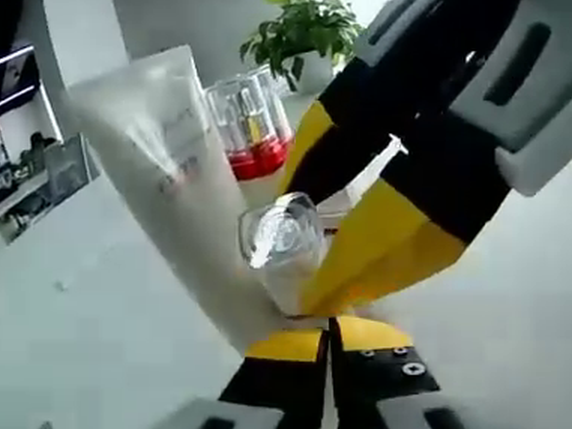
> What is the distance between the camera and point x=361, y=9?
80 inches
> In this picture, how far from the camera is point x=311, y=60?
34 inches
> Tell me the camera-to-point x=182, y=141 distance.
4 inches
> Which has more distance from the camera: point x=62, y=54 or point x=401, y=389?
point x=62, y=54
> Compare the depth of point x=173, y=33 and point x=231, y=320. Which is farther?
point x=173, y=33
